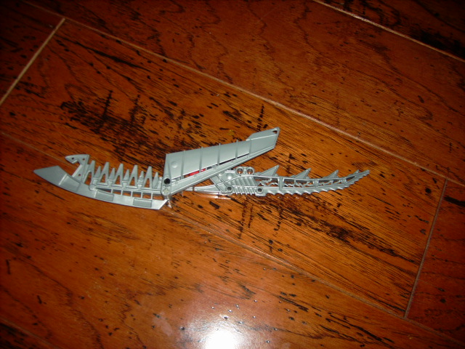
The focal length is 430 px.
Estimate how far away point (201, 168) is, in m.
0.329
